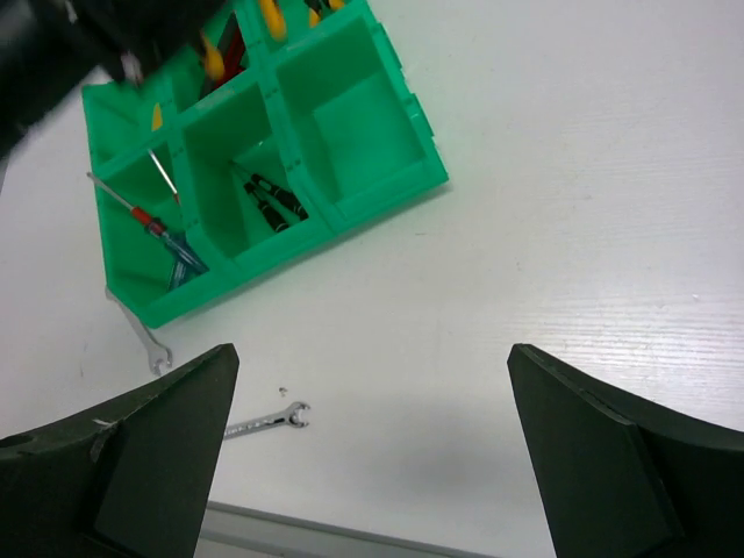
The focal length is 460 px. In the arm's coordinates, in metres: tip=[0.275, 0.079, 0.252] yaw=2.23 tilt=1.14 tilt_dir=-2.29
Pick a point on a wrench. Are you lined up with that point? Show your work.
Wrench: pixel (291, 417)
Spot straight below the gripper: (494, 383)
Gap right in the image ≈ -0.197 m
Gap up in the image ≈ -0.029 m
Image right, in the arm's axes = (cos(yaw), sin(yaw)) = (cos(2.23), sin(2.23)) = (-0.612, 0.790)
Image up, in the arm's axes = (-sin(yaw), cos(yaw)) = (-0.790, -0.612)
Move = gap right × image right + gap up × image up = -0.197 × (-0.612, 0.790) + (-0.029) × (-0.790, -0.612) = (0.143, -0.138) m
Target = tip + move = (0.275, 0.079) + (0.143, -0.138) = (0.418, -0.059) m
Length of the move = √(0.143² + (-0.138)²) = 0.199 m
Lined up (within 0.02 m)? 0.199 ≥ 0.02, so no
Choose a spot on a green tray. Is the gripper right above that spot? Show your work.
Green tray: pixel (321, 116)
Spot straight below the gripper: (494, 383)
Gap right in the image ≈ -0.166 m
Gap up in the image ≈ 0.295 m
Image right, in the arm's axes = (cos(yaw), sin(yaw)) = (cos(2.23), sin(2.23)) = (-0.612, 0.790)
Image up, in the arm's axes = (-sin(yaw), cos(yaw)) = (-0.790, -0.612)
Move = gap right × image right + gap up × image up = -0.166 × (-0.612, 0.790) + 0.295 × (-0.790, -0.612) = (-0.131, -0.312) m
Target = tip + move = (0.275, 0.079) + (-0.131, -0.312) = (0.144, -0.233) m
Length of the move = √((-0.131)² + (-0.312)²) = 0.338 m
Lined up (within 0.02 m)? 0.338 ≥ 0.02, so no
